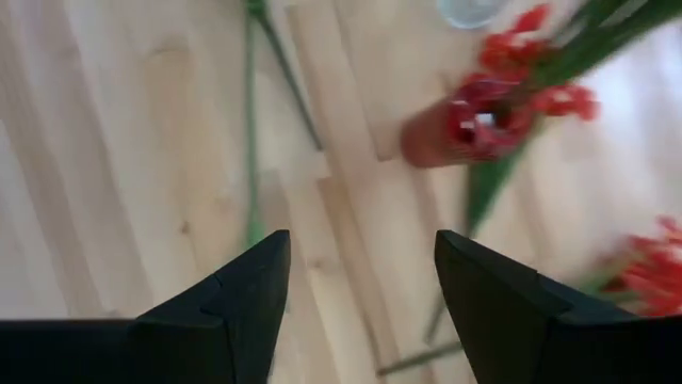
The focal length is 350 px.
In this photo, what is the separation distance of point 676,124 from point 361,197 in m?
0.327

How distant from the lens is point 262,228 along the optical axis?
1.009 ft

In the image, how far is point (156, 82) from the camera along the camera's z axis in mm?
297

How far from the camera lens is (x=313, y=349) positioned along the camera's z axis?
31.4 cm

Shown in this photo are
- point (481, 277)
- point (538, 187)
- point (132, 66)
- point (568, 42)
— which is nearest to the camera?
point (481, 277)

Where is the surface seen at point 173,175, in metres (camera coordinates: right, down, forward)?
(-0.144, -0.012, 0.299)

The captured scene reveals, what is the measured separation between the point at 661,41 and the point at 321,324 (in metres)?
0.431

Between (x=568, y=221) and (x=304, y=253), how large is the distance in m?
0.258

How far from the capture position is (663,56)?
342 millimetres

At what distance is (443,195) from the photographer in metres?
0.324

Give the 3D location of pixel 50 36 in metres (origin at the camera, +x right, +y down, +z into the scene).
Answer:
(-0.241, -0.127, 0.288)

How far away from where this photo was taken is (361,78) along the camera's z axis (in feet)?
1.031

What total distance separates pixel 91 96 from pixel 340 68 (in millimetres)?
215

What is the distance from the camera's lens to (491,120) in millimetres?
193

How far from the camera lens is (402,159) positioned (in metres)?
0.319

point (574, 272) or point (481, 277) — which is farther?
point (574, 272)

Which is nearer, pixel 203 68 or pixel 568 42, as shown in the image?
pixel 568 42

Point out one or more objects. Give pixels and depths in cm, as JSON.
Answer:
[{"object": "green stem", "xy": [253, 117], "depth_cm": 30.5}]
